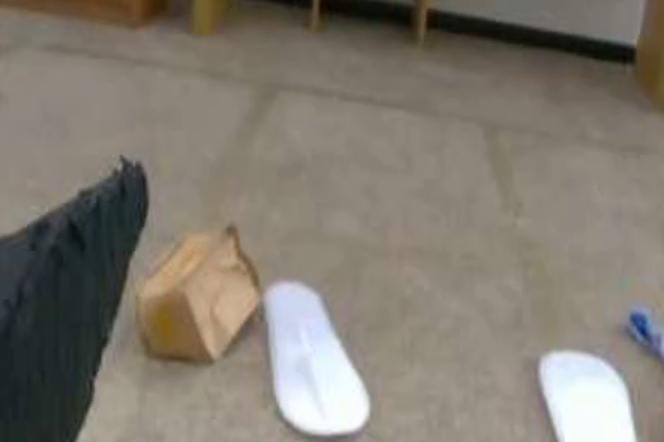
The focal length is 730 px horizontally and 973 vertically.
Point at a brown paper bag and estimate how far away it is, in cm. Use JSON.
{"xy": [200, 293], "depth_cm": 89.4}
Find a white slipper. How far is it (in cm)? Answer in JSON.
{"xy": [591, 411], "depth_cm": 89.5}
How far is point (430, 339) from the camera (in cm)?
99.9
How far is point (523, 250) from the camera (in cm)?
124.8
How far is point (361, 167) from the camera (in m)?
1.431
